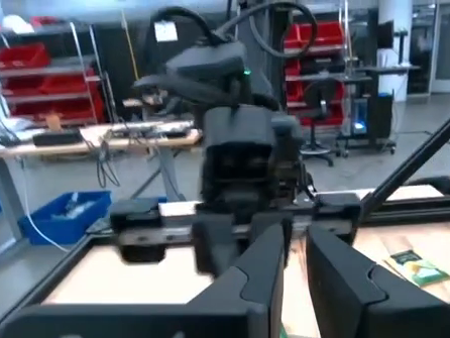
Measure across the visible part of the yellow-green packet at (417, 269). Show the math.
Actual size ~ 7.6 cm
Edges: (392, 254), (437, 282)
Size in the image = sqrt((437 - 392)**2 + (282 - 254)**2) = 53 px
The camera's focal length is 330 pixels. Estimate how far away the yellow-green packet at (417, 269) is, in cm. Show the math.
Distance from the camera = focal length * actual size / size in the image = 330 * 7.6 / 53 = 47.3 cm
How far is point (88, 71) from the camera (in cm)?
387.8
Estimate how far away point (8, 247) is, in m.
2.25
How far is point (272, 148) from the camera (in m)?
0.22
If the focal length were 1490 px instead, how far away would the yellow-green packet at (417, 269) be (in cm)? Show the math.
Distance from the camera = focal length * actual size / size in the image = 1490 * 7.6 / 53 = 213.7 cm
